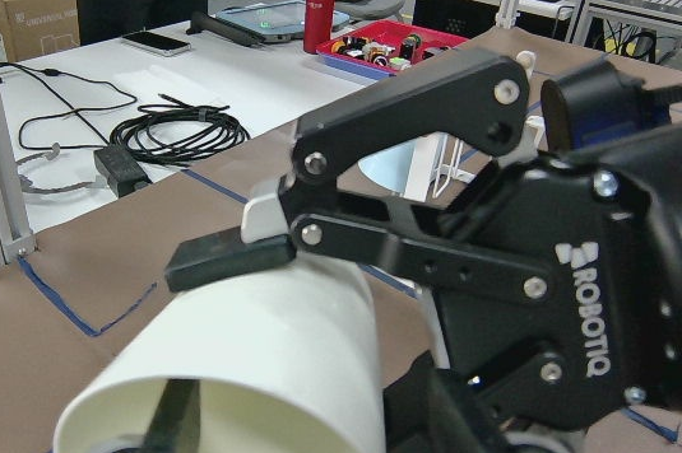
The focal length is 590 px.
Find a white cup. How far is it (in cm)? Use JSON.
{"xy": [278, 344], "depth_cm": 13.2}
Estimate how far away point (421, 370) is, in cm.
19.0
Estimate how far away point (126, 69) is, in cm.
123.9
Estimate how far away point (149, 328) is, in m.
0.150
